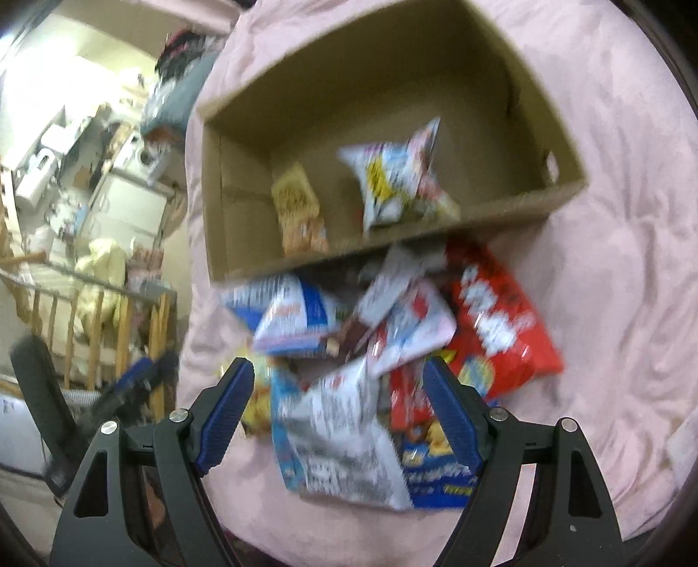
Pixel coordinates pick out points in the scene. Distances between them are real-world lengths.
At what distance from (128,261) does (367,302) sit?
235.3 cm

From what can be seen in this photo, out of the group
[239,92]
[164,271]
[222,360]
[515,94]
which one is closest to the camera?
[515,94]

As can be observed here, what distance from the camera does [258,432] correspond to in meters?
0.220

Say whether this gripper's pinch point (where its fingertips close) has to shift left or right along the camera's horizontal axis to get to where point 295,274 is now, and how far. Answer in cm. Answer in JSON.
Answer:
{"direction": "left", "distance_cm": 3.3}

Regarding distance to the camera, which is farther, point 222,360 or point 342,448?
point 222,360

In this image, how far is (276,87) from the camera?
198mm

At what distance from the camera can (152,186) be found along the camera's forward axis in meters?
2.086

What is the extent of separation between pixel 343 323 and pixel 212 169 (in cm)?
19.8

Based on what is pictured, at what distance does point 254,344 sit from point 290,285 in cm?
4.9

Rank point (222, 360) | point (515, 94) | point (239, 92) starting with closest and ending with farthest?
1. point (515, 94)
2. point (239, 92)
3. point (222, 360)

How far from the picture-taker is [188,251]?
5.436 ft

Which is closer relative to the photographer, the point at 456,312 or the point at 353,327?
the point at 456,312

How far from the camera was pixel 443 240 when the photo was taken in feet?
0.575

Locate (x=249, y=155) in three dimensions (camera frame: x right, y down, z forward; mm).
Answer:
(-105, -158, 276)

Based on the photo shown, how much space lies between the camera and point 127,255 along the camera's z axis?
171.3 cm

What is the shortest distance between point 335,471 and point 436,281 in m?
0.149

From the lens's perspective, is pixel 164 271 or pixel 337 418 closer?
pixel 337 418

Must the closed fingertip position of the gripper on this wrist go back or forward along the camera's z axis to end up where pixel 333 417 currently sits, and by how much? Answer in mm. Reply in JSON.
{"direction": "forward", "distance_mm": 28}

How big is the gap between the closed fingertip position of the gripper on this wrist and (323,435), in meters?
0.062

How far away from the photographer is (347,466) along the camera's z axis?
0.497 feet

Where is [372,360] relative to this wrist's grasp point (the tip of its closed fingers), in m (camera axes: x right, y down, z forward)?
(0.021, 0.009, 0.042)

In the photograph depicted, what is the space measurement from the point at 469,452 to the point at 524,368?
0.283 feet

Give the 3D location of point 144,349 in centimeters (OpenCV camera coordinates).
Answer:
(-142.8, 43.7, 157.4)

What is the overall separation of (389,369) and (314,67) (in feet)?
0.837

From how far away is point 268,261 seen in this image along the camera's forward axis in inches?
11.09

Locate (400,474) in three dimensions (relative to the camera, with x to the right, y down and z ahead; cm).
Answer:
(4.2, 12.3, 14.6)

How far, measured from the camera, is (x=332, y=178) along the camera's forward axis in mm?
262
